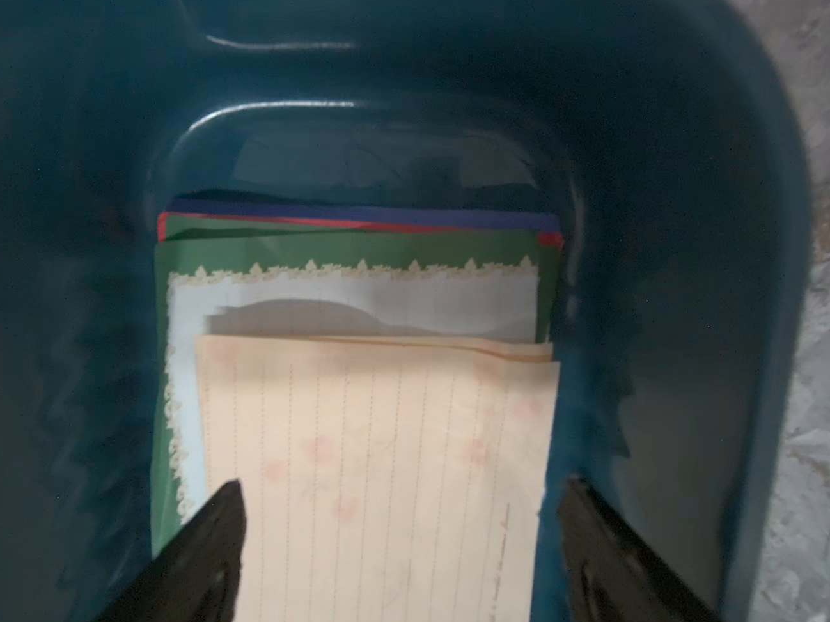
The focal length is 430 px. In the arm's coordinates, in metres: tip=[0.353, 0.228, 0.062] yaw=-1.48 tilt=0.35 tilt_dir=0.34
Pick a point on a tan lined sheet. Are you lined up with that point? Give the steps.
Tan lined sheet: at (383, 466)
Where the gripper would land: (419, 437)
Offset right in the picture ≈ -0.010 m
Offset up in the picture ≈ -0.009 m
Picture right, in the arm's axes = (cos(yaw), sin(yaw)) = (cos(-1.48), sin(-1.48)) = (0.091, -0.996)
Picture up, in the arm's axes = (-sin(yaw), cos(yaw)) = (0.996, 0.091)
Move = offset right × picture right + offset up × picture up = -0.010 × (0.091, -0.996) + (-0.009) × (0.996, 0.091) = (-0.010, 0.009) m
Target = tip + move = (0.353, 0.228) + (-0.010, 0.009) = (0.343, 0.237) m
Length of the move = √((-0.010)² + 0.009²) = 0.013 m
Lined up (within 0.02 m)? 0.013 < 0.02, so yes
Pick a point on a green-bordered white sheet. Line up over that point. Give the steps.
Green-bordered white sheet: at (350, 291)
Where the gripper would land: (419, 437)
Offset right in the picture ≈ -0.019 m
Offset up in the picture ≈ 0.040 m
Picture right, in the arm's axes = (cos(yaw), sin(yaw)) = (cos(-1.48), sin(-1.48)) = (0.091, -0.996)
Picture up, in the arm's axes = (-sin(yaw), cos(yaw)) = (0.996, 0.091)
Move = offset right × picture right + offset up × picture up = -0.019 × (0.091, -0.996) + 0.040 × (0.996, 0.091) = (0.038, 0.023) m
Target = tip + move = (0.353, 0.228) + (0.038, 0.023) = (0.391, 0.251) m
Length of the move = √(0.038² + 0.023²) = 0.044 m
Already lined up (within 0.02 m)? 0.044 ≥ 0.02, so no
